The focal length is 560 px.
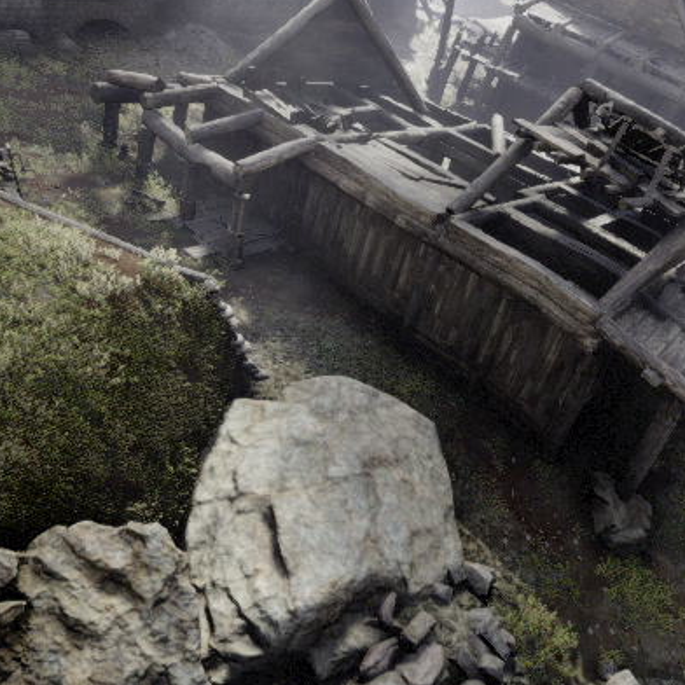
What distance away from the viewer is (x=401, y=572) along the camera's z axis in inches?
359

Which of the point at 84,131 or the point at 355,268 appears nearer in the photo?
the point at 355,268

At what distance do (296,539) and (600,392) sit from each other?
9506 mm

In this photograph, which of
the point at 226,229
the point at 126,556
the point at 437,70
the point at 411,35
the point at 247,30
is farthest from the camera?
the point at 411,35

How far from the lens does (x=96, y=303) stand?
959 cm

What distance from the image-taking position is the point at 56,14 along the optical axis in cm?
2388

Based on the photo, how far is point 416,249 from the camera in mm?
14588

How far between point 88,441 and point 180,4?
2533 centimetres

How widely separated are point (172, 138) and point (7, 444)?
11.3 metres

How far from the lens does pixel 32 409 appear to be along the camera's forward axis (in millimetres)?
8372

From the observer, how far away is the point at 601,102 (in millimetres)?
14648

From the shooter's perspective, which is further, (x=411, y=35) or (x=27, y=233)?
(x=411, y=35)

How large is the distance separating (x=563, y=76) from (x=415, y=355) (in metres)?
21.3

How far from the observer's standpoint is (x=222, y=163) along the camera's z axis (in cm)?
1570

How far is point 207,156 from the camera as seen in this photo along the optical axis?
52.7 ft

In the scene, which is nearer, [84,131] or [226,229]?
[226,229]

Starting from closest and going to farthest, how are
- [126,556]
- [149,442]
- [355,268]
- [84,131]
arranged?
[126,556] < [149,442] < [355,268] < [84,131]

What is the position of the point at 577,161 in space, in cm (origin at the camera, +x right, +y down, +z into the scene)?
(568, -429, 1327)

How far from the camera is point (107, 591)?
7150mm

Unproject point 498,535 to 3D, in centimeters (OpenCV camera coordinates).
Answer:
(331, 408, 1112)

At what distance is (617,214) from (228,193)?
41.1 feet

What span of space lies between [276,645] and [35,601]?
3.21 meters

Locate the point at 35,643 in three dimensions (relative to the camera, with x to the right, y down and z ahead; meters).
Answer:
(-3.54, 3.55, 6.71)
